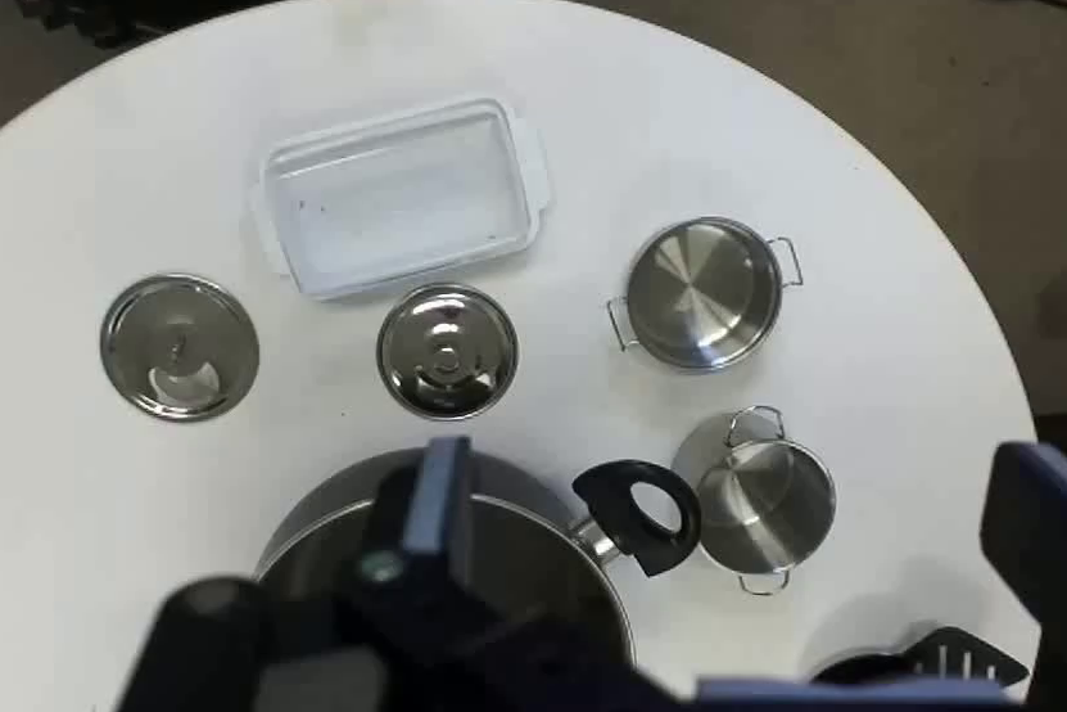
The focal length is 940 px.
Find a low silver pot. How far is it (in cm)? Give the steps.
Location: (704, 293)
Edge pixels: (659, 360), (748, 226)
Apparent span = √((748 - 659)² + (360 - 226)²) = 161 px
Physical span ≈ 10.2 cm
Depth = focal length · physical span / apparent span = 940 · 10.2 / 161 = 59.6 cm
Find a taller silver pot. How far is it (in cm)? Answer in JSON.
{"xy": [767, 508], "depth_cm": 62.0}
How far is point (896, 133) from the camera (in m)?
1.423
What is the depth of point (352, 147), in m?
0.587
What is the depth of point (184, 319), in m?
0.616
